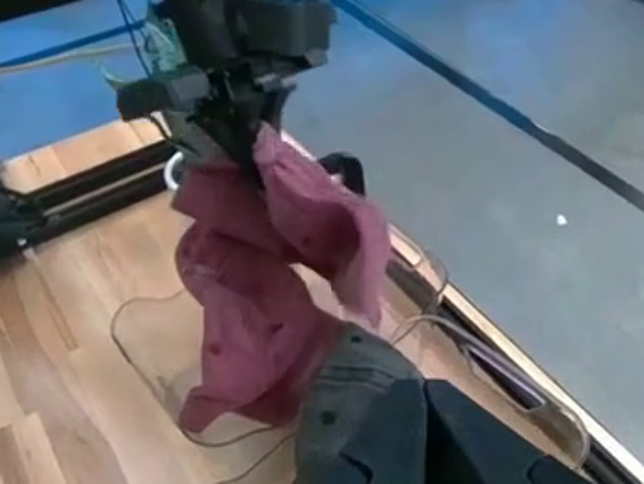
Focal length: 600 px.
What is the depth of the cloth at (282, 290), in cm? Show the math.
True size ≈ 22.2 cm
Opposite edges: (279, 136), (286, 421)
Apparent size = √((286 - 279)² + (421 - 136)²) = 285 px
Depth = focal length × true size / apparent size = 600 × 22.2 / 285 = 46.7 cm
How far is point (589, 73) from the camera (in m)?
2.527
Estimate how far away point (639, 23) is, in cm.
280.5
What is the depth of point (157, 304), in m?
0.637
